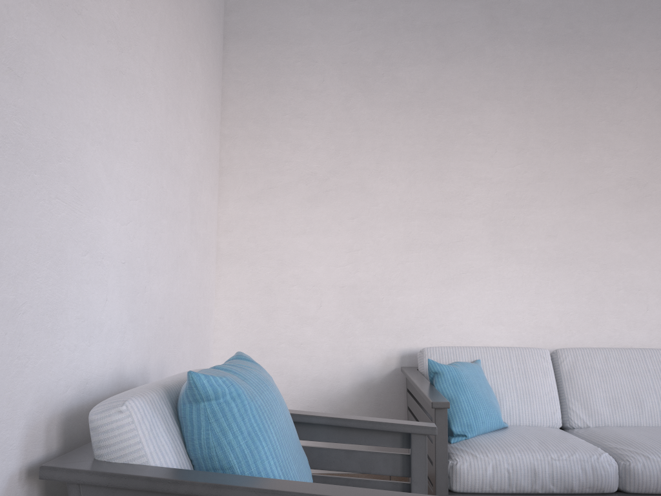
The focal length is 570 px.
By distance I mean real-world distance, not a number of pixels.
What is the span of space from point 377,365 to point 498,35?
197cm

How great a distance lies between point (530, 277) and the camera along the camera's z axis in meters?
3.10

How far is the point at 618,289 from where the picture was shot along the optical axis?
3.10m

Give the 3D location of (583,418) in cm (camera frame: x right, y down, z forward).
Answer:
(120, 81, 271)

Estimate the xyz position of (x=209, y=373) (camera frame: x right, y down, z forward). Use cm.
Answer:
(-27, 28, 127)

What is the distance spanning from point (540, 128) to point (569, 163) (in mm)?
254

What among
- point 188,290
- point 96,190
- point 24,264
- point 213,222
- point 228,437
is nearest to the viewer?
point 24,264

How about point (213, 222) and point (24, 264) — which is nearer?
point (24, 264)

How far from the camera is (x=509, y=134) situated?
3.18m

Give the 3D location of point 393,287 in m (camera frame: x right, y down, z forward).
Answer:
(0.34, 0.21, 3.08)

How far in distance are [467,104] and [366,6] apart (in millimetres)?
801

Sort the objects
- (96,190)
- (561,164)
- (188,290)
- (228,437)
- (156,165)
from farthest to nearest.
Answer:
(561,164), (188,290), (156,165), (96,190), (228,437)

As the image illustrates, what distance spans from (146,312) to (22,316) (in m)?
0.78

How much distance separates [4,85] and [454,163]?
98.6 inches

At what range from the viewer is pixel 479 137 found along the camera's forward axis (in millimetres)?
3177

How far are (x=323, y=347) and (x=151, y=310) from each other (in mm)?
1309

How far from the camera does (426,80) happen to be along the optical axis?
3206 millimetres

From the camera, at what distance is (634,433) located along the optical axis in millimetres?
2506

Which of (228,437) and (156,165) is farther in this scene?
(156,165)

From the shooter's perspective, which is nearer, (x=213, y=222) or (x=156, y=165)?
(x=156, y=165)

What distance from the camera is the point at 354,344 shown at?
3038mm

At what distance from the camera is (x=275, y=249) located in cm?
308

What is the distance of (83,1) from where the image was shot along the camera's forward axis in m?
1.32
